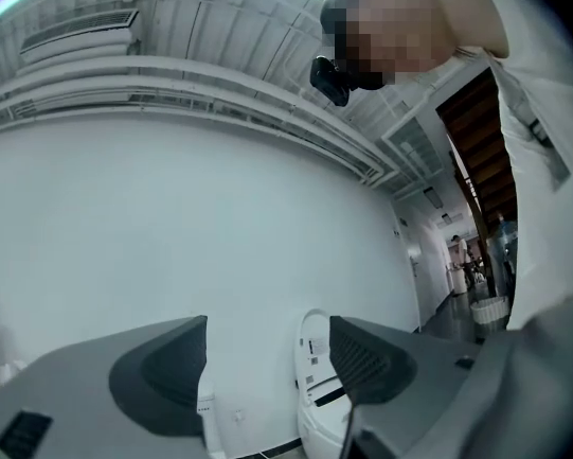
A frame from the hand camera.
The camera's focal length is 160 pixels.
What's the z-distance of the surface at column 360, row 180 from the camera? No need to be exact.
7 feet.
Can you tell how far the surface at column 165, row 147 is from the camera? No need to be exact.
3 feet.
At what distance from the camera does the surface at column 366, row 294 appear? No need to be exact.
4 feet.
What is the depth value of the surface at column 375, row 173? No need to be exact.
7 feet.
